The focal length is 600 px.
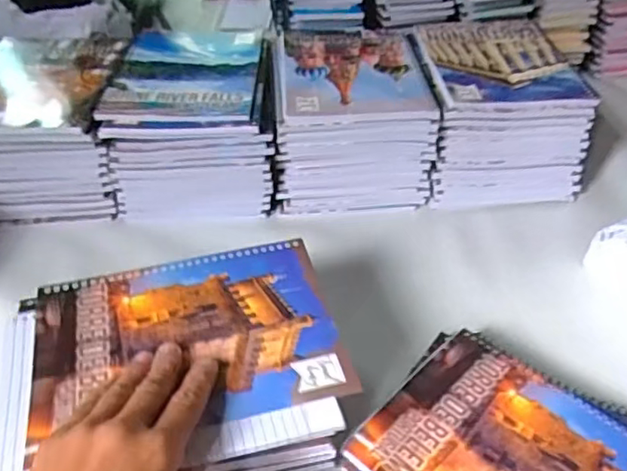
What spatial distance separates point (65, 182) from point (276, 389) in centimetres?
36.0

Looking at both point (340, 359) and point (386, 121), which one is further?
point (386, 121)

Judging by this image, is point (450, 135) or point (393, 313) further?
point (450, 135)

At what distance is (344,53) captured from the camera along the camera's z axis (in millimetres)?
661

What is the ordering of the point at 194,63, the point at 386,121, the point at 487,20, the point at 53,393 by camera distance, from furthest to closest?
the point at 487,20 > the point at 194,63 > the point at 386,121 > the point at 53,393

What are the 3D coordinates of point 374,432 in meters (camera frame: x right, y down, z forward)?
(0.041, 0.133, 0.408)

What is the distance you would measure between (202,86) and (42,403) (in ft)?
1.16

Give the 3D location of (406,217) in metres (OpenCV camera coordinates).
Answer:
(0.098, -0.019, 0.632)

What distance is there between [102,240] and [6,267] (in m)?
0.09

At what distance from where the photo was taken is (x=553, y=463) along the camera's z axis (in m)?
0.39

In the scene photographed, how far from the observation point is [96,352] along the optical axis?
393mm

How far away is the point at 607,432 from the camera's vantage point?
0.41 meters

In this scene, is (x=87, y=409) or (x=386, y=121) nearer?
(x=87, y=409)

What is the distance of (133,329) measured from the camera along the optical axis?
1.333ft

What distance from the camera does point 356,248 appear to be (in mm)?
589

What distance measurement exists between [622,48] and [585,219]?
1.161 feet

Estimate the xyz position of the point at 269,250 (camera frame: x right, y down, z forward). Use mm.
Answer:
(-34, 12, 463)

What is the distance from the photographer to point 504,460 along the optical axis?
39.3cm

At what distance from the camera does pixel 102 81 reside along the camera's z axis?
1.998 ft

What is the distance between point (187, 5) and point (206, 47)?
43.7 cm

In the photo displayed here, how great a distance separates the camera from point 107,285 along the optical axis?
0.44 metres

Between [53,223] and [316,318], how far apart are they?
13.70 inches

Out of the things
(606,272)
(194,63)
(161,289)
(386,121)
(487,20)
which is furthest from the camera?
(487,20)
